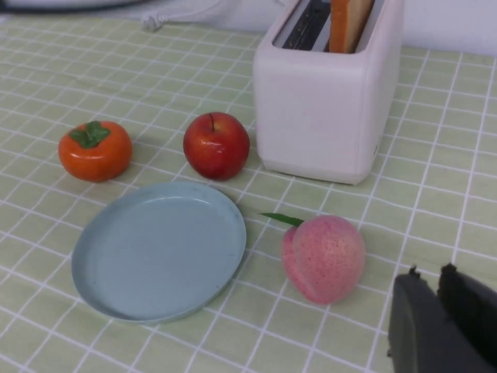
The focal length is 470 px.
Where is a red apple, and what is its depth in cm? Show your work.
Position in the image: (216, 140)
Edge pixels: (192, 121), (241, 170)
Size in pixels = √((241 − 192)² + (170 − 121)²) = 69 px
Actual size ≈ 8.1 cm
Depth = focal length × actual size ÷ size in pixels = 470 × 8.1 ÷ 69 = 55.2 cm
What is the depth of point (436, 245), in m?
0.478
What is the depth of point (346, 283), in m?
0.413
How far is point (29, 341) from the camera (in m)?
0.463
